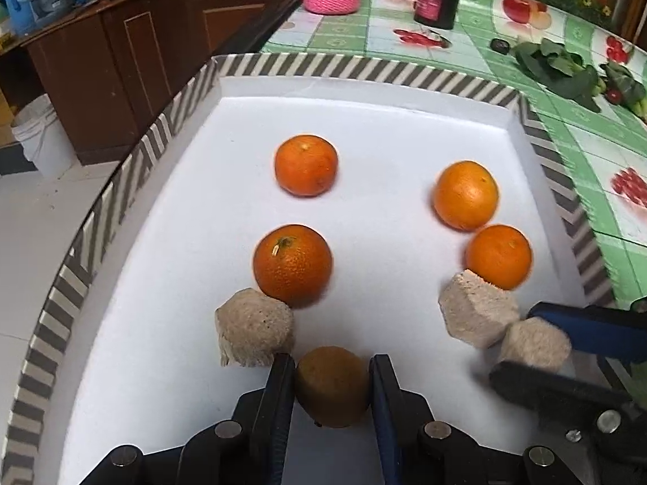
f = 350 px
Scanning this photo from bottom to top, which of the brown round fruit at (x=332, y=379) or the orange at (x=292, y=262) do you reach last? the orange
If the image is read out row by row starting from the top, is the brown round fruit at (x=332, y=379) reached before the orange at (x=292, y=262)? no
